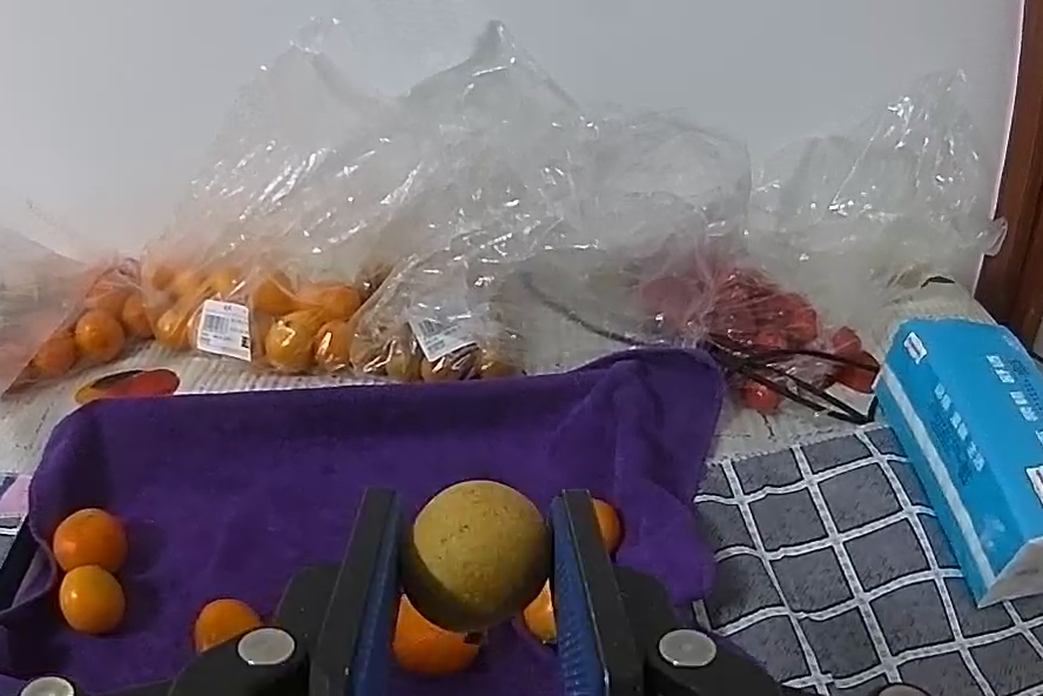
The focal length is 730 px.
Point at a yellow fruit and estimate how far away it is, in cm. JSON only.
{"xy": [472, 564], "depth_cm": 10.6}
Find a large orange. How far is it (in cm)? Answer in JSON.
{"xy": [87, 537], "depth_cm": 32.3}
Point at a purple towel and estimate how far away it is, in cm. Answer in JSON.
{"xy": [230, 490], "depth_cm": 38.8}
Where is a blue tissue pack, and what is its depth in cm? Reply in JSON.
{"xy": [1027, 506], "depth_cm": 24.8}
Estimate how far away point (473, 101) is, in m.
0.47
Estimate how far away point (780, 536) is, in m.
0.33
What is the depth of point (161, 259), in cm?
51.0
